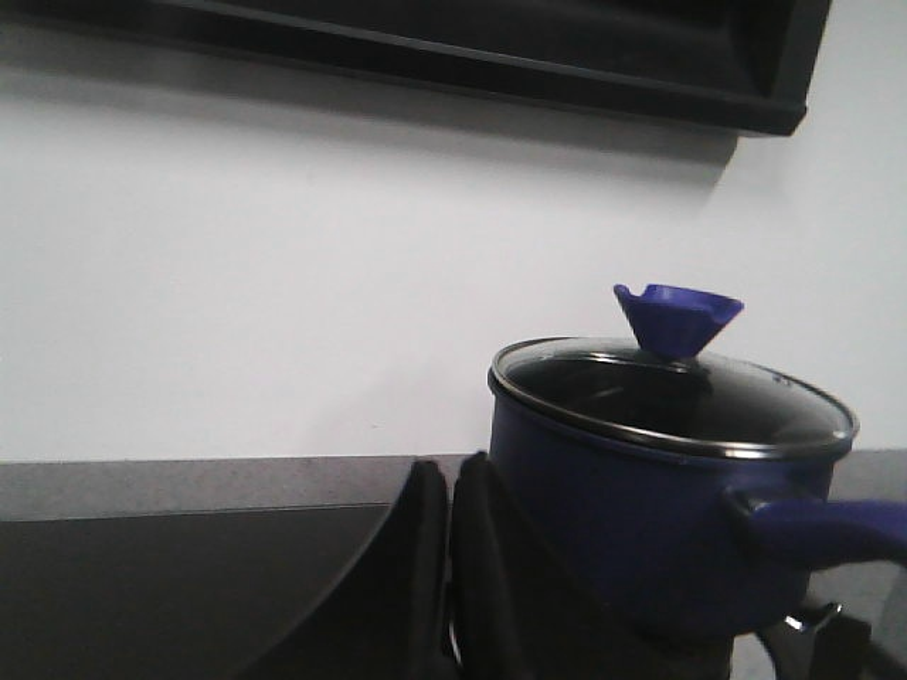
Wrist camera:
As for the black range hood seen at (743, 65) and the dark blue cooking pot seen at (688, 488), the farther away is the black range hood.
